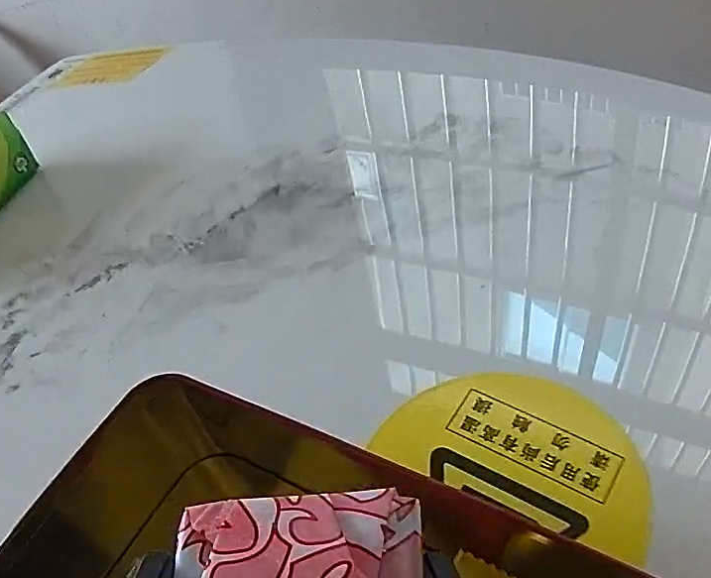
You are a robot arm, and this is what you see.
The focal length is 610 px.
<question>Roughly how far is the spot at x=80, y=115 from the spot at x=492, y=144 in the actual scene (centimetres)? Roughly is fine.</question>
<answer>That's roughly 34 centimetres.</answer>
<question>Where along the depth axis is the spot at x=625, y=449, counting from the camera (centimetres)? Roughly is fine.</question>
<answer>18 centimetres from the camera.</answer>
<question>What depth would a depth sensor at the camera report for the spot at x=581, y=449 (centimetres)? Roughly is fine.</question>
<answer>It's roughly 19 centimetres from the lens.</answer>
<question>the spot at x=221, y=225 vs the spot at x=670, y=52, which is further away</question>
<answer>Looks like the spot at x=670, y=52.</answer>
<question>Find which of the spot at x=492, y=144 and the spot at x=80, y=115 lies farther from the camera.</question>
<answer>It would be the spot at x=80, y=115.</answer>
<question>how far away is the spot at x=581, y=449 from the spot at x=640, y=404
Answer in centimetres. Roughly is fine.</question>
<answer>Estimated: 3 centimetres.</answer>
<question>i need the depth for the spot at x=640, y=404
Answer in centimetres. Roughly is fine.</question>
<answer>Maybe 20 centimetres.</answer>
